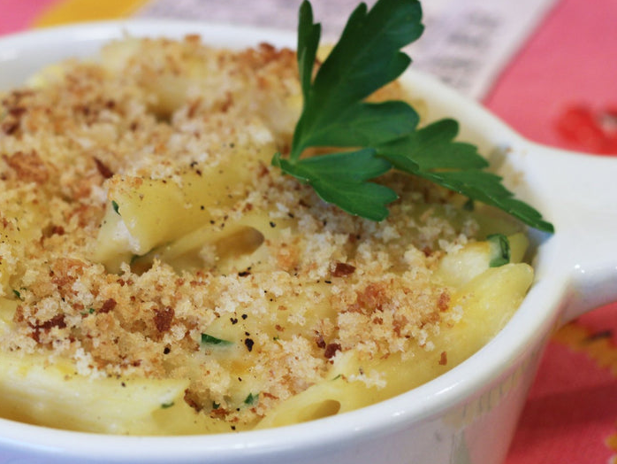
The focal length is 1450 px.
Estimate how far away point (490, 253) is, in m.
0.227
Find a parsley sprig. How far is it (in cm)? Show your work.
Location: (378, 121)
Edge pixels: (300, 6), (545, 230)
Apparent size = sqrt((545 - 300)^2 + (230 - 6)^2) = 332 px
Real size: about 5.4 cm
Distance from the camera = focal length * real size / apparent size = 1450 * 5.4 / 332 = 23.6 cm
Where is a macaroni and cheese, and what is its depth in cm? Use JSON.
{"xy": [155, 257], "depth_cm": 22.8}
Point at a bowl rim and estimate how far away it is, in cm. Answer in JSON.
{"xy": [118, 446], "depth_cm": 18.9}
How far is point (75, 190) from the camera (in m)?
0.237
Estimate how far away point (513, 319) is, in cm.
21.3
